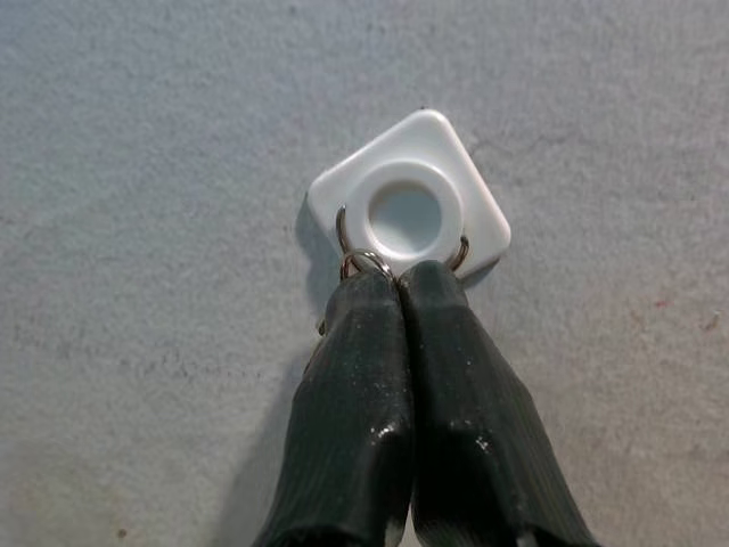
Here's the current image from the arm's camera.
nearest pick (the point at x=166, y=80, the point at x=557, y=63)	The point at x=557, y=63
nearest pick (the point at x=146, y=384, the point at x=265, y=121)	The point at x=265, y=121
nearest pick (the point at x=525, y=215, the point at x=144, y=416)	The point at x=525, y=215
camera range to the point at x=160, y=474	154 millimetres
